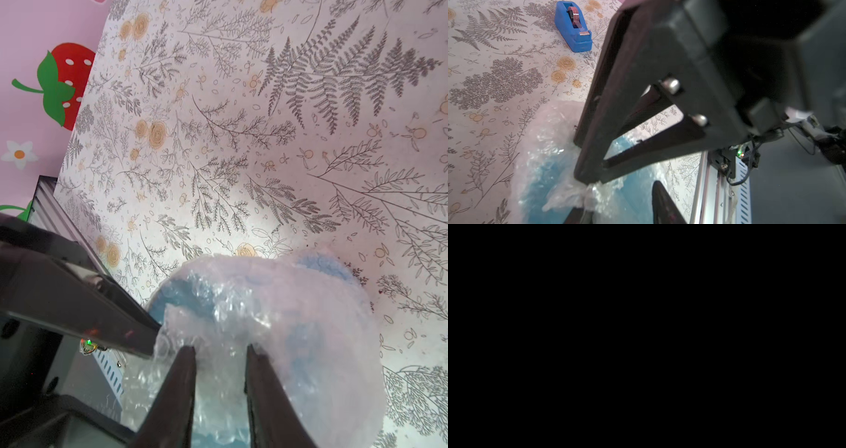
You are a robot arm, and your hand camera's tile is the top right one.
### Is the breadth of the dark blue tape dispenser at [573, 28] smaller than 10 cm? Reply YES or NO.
YES

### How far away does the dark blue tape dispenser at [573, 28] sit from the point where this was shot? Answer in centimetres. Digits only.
35.2

